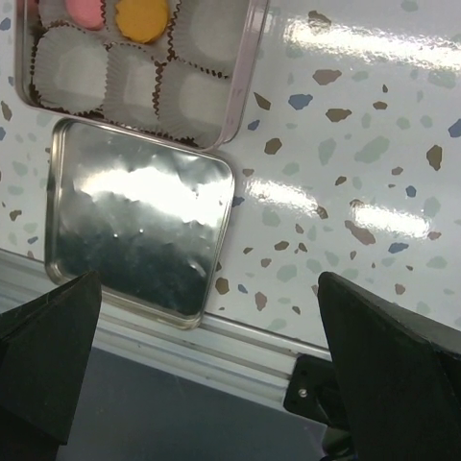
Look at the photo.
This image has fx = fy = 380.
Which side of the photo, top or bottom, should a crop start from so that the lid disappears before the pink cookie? Bottom
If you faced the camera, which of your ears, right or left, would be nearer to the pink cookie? Right
